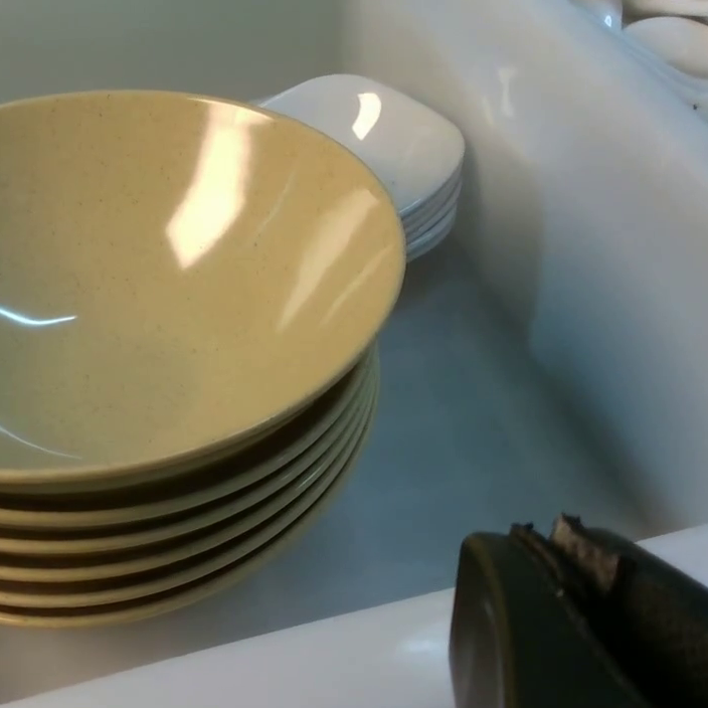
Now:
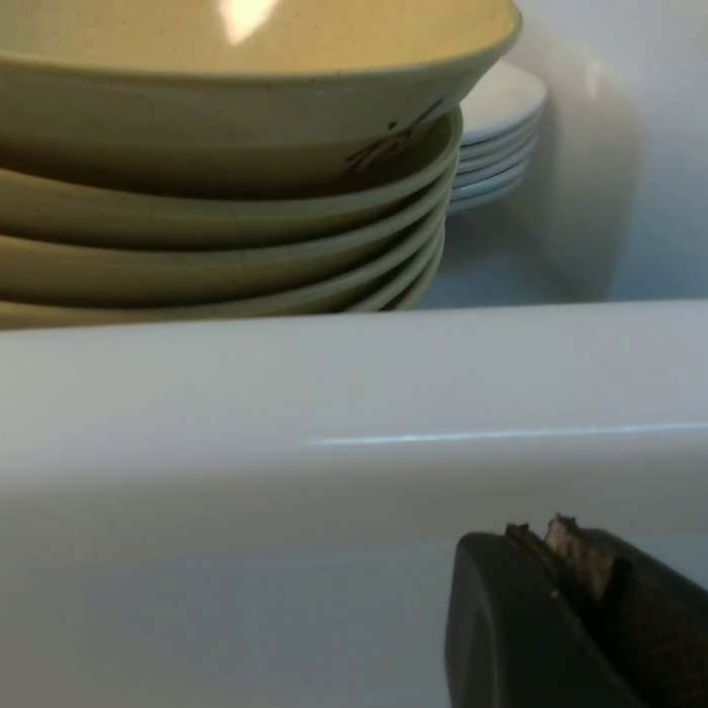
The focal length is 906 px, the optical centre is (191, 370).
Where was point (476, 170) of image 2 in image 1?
[413, 238]
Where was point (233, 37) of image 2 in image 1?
[193, 200]
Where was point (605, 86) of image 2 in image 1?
[511, 155]
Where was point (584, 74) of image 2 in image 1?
[494, 138]
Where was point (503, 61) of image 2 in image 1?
[429, 104]
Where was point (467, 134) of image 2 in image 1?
[400, 213]
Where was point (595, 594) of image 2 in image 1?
on the gripper
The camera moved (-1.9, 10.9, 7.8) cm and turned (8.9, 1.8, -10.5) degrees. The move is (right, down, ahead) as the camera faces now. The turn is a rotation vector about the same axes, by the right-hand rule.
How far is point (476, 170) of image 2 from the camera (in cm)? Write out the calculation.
Same point in image 1: (413, 238)
Lens distortion: small
With the camera's turn undone = (413, 238) rotated by (-8.9, -1.8, 10.5) degrees = (389, 419)
Shift in y = 419 - 170 = 249 px
Pixels from centre = 419 - 370 = 49 px
Depth = (focal length * move down - pixels from centre * move ahead) / shift = (906 * 10.9 - 49 * 7.8) / 249 = (9875.4 - 382.2) / 249 = 9493.2 / 249 = 38.1 cm
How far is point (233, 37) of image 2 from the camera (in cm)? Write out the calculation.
Same point in image 1: (193, 200)
Lens distortion: small
With the camera's turn undone = (193, 200) rotated by (-8.9, -1.8, 10.5) degrees = (183, 342)
Shift in y = 342 - 37 = 305 px
Pixels from centre = 342 - 370 = -28 px
Depth = (focal length * move down - pixels from centre * move ahead) / shift = (906 * 10.9 - (-28) * 7.8) / 305 = (9875.4 - (-218.4)) / 305 = 10093.8 / 305 = 33.1 cm
